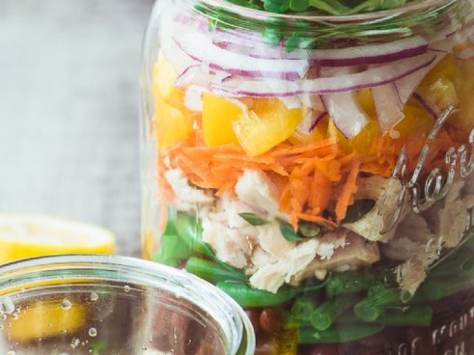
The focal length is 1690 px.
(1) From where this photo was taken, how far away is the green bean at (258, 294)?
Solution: 0.469 meters
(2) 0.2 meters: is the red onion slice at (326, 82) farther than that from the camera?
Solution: yes
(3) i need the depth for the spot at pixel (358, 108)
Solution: 0.448 meters
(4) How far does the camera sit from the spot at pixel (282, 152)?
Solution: 0.449 meters
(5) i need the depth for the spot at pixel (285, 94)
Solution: 0.449 meters
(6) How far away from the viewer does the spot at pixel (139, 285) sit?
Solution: 0.472 meters
